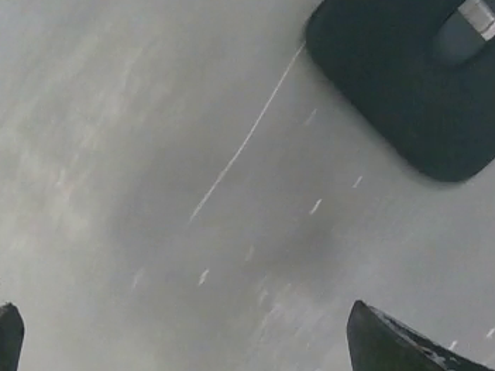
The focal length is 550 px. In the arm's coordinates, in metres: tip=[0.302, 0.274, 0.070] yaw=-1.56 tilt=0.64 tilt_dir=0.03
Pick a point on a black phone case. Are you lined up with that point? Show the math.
Black phone case: at (480, 28)
Going straight down, the gripper lands at: (188, 262)
Offset right in the image ≈ 0.088 m
Offset up in the image ≈ 0.080 m
Image right, in the arm's axes = (cos(yaw), sin(yaw)) = (cos(-1.56), sin(-1.56)) = (0.011, -1.000)
Image up, in the arm's axes = (-sin(yaw), cos(yaw)) = (1.000, 0.011)
Move = offset right × image right + offset up × image up = 0.088 × (0.011, -1.000) + 0.080 × (1.000, 0.011) = (0.081, -0.087) m
Target = tip + move = (0.302, 0.274) + (0.081, -0.087) = (0.383, 0.187) m
Length of the move = √(0.081² + (-0.087)²) = 0.119 m
Lined up (within 0.02 m)? 0.119 ≥ 0.02, so no
